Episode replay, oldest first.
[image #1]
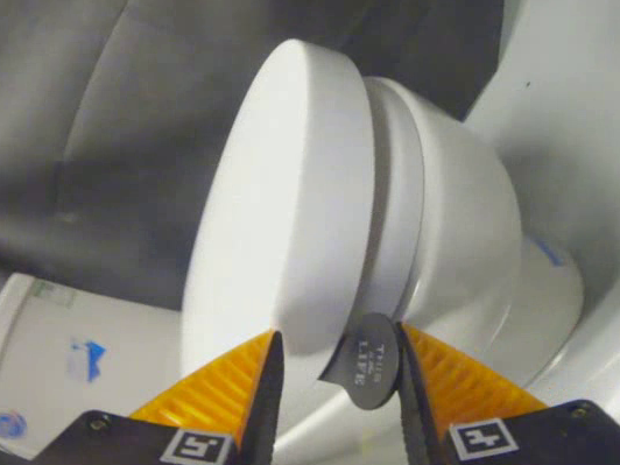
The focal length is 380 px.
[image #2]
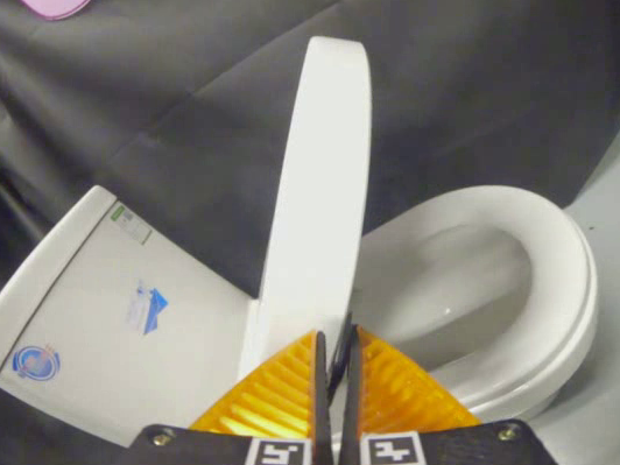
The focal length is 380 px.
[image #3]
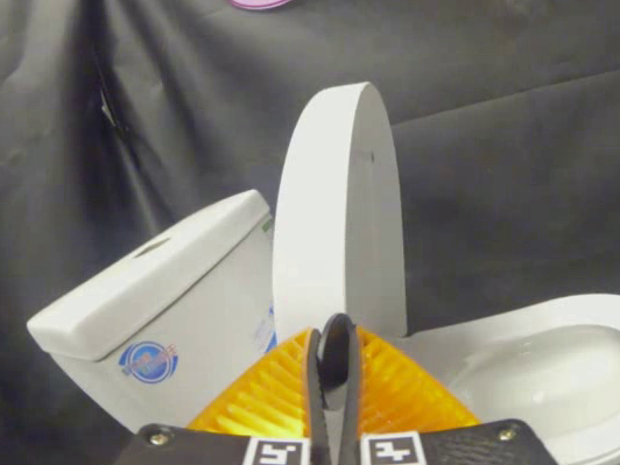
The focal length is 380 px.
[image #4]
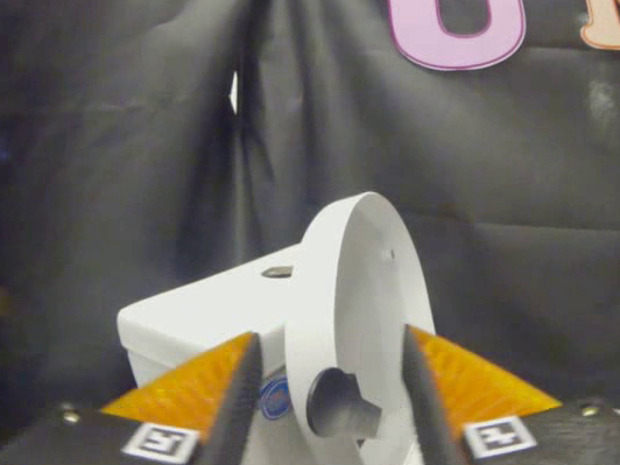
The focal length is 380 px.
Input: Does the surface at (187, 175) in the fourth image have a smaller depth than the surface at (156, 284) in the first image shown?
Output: yes
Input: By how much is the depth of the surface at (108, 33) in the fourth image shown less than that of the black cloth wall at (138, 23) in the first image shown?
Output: 80 mm
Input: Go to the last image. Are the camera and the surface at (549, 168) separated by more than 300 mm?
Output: yes
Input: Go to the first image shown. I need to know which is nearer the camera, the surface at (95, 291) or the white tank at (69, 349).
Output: the white tank at (69, 349)
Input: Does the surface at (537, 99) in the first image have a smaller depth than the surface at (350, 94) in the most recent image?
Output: yes
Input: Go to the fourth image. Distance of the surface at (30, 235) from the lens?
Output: around 400 mm
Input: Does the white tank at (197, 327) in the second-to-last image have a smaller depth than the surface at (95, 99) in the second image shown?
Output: yes
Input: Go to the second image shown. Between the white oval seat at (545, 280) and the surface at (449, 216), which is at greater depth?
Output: the surface at (449, 216)
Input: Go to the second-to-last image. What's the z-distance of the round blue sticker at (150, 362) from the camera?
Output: around 273 mm
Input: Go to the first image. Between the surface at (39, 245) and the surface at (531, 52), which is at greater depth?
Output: the surface at (39, 245)
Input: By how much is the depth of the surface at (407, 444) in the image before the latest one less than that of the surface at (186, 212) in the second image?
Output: 778 mm
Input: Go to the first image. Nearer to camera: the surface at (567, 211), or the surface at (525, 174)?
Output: the surface at (567, 211)
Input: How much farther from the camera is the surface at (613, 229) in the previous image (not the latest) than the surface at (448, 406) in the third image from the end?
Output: 519 mm
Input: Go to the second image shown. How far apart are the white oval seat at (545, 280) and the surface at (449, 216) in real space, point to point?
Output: around 159 mm
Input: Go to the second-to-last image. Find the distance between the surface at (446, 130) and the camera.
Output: around 643 mm
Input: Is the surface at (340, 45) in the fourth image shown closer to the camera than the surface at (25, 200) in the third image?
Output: no
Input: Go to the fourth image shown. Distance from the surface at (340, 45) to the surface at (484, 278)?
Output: around 631 mm
